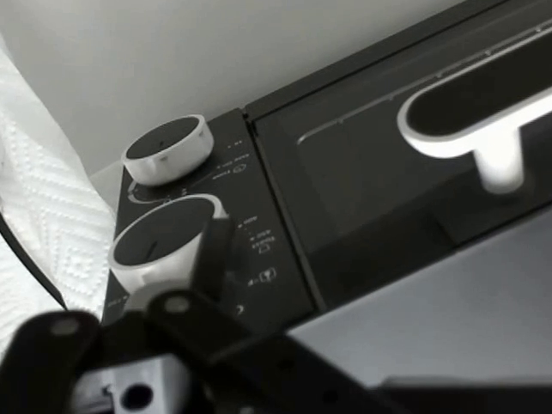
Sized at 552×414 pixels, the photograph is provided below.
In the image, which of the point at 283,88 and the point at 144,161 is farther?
the point at 283,88

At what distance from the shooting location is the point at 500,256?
172 mm

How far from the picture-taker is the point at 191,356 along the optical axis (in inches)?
4.04

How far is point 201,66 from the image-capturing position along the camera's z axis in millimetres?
364

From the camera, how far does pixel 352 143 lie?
26.6cm

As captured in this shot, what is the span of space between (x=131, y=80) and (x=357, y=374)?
0.242 meters

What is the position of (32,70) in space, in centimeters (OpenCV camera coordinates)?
(-13.7, -7.7, 35.2)

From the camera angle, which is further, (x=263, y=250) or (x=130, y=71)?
(x=130, y=71)

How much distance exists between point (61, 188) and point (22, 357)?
0.199 meters

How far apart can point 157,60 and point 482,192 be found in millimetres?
228

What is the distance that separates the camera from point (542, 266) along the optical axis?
17.2 cm

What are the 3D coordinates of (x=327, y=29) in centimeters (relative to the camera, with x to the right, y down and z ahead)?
(3.0, -10.4, 36.3)

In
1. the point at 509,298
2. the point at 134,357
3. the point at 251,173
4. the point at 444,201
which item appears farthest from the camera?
the point at 251,173

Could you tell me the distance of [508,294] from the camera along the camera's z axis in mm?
175

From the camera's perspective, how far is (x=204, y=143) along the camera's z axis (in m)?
0.293

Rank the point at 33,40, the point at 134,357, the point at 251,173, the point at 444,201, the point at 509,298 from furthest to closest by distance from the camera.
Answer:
the point at 33,40, the point at 251,173, the point at 444,201, the point at 509,298, the point at 134,357

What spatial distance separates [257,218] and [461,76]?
9.2cm

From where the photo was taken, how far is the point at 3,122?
293 millimetres

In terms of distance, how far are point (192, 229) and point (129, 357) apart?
0.097 metres

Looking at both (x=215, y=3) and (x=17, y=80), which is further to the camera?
(x=215, y=3)

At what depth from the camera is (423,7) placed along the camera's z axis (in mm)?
365

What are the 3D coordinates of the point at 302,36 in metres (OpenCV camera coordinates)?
(0.016, -0.100, 0.363)

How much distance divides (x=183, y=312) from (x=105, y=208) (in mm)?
192
